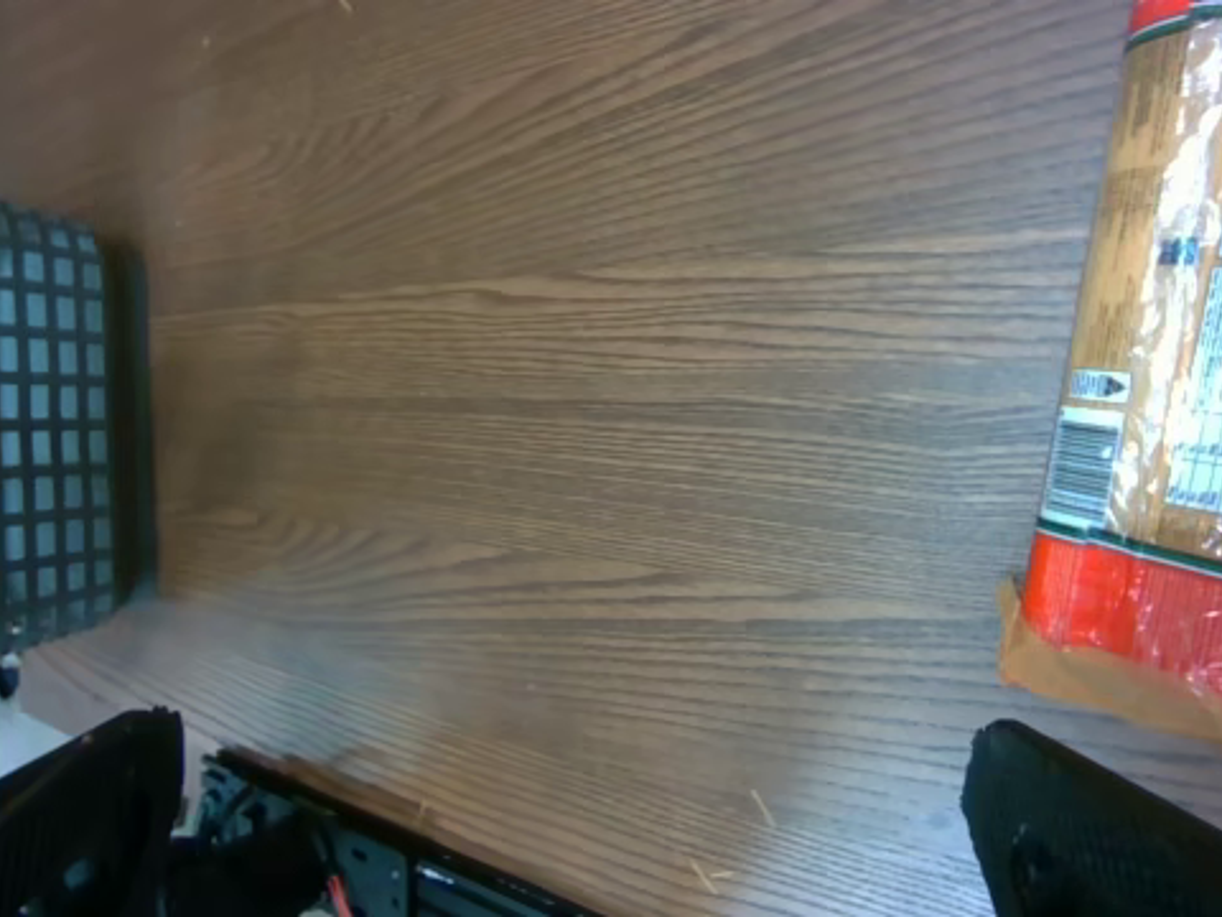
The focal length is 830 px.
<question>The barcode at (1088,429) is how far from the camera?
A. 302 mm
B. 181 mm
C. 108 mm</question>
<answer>A</answer>
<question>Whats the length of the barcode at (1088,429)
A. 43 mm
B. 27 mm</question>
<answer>A</answer>
